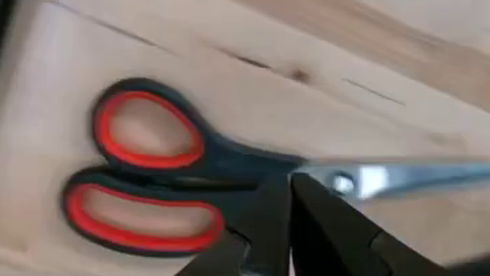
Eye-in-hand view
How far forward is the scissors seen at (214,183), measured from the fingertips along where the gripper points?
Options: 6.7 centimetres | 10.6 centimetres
6.7 centimetres

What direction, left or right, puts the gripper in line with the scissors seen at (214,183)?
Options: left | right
left

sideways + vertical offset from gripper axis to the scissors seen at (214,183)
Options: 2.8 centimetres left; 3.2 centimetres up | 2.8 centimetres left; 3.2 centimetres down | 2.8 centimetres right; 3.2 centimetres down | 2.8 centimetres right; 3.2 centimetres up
2.8 centimetres left; 3.2 centimetres down

